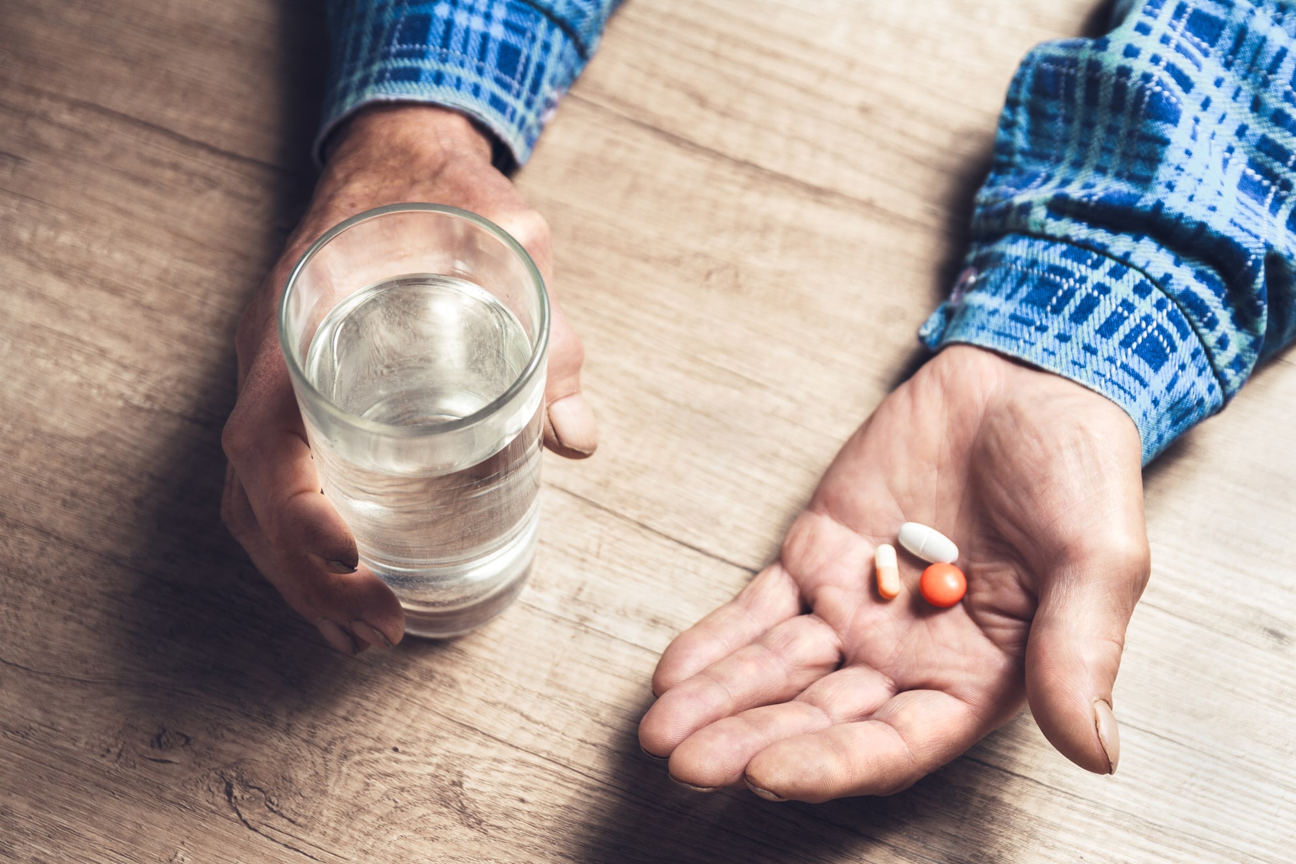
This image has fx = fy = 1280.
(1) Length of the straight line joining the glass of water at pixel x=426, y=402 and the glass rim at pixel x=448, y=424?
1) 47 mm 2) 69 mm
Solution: 2) 69 mm
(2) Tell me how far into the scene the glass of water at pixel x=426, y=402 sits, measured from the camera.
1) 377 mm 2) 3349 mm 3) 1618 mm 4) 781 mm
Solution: 1) 377 mm
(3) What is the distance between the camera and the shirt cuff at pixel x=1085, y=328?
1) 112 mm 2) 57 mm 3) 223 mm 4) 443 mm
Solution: 4) 443 mm
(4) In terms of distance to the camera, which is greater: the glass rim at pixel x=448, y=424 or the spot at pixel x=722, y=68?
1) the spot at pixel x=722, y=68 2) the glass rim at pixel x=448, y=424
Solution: 1) the spot at pixel x=722, y=68
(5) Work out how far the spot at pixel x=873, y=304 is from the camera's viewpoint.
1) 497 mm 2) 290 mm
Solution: 1) 497 mm
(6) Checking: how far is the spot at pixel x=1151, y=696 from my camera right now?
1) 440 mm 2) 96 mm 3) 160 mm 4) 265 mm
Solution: 1) 440 mm
